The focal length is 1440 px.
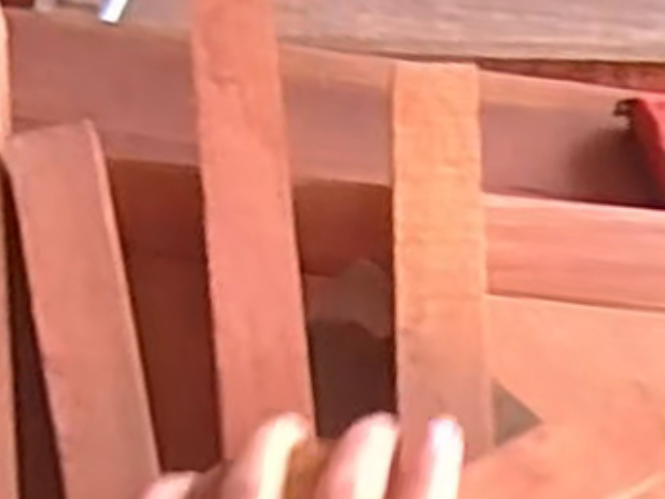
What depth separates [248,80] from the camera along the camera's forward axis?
0.54m

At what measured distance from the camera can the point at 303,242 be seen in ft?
1.80

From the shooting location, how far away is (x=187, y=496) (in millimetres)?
454

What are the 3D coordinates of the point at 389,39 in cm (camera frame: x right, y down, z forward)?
(4.3, -15.7, 107.1)

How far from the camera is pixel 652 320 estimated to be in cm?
54.0

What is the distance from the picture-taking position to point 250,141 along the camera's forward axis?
529 mm

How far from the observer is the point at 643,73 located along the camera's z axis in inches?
47.64

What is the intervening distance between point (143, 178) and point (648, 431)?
0.726ft

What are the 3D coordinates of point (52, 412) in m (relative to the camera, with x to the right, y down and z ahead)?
(-0.096, 0.055, 0.495)

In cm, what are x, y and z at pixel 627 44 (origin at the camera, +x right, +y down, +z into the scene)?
(21.9, -15.2, 107.0)

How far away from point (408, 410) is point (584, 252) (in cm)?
10.0

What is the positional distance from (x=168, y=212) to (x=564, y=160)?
17.4 cm

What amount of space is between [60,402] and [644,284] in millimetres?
215

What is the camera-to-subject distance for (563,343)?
0.53m

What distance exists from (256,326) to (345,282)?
0.05 meters

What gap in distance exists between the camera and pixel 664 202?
0.60m

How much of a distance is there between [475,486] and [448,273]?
3.55 inches

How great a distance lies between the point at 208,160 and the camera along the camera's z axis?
0.53 meters
